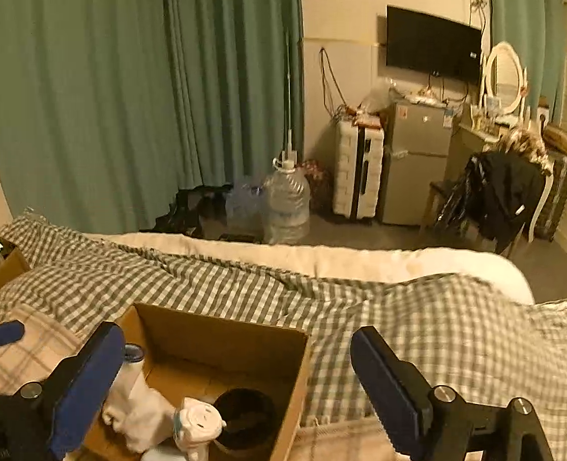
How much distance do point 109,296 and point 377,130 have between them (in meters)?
1.614

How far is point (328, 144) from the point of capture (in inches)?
84.54

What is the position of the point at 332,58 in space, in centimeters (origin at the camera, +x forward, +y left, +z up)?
(185.1, -35.8, 113.6)

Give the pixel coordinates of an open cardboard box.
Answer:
(292,387)

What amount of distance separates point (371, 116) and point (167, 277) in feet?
5.415

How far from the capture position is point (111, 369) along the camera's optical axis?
0.281 feet

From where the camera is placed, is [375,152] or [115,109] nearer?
[115,109]

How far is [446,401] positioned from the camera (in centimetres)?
6.9

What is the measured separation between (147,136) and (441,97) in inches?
77.58

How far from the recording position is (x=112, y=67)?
4.097 ft

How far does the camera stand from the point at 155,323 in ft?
1.158

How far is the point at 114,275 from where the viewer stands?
467 mm

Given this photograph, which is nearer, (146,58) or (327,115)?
(146,58)

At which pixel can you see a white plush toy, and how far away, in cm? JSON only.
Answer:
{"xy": [197, 428], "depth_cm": 25.0}

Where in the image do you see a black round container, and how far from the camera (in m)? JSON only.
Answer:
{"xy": [244, 415], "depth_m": 0.287}

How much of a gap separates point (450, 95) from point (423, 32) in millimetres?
474

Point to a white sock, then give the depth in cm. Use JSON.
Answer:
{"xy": [137, 408], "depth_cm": 26.9}

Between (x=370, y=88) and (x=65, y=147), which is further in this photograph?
(x=370, y=88)

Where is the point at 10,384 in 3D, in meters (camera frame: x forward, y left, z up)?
(0.247, 0.337, -0.198)

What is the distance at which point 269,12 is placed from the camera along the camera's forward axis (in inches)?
68.76

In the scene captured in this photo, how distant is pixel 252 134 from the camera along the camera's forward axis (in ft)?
7.107
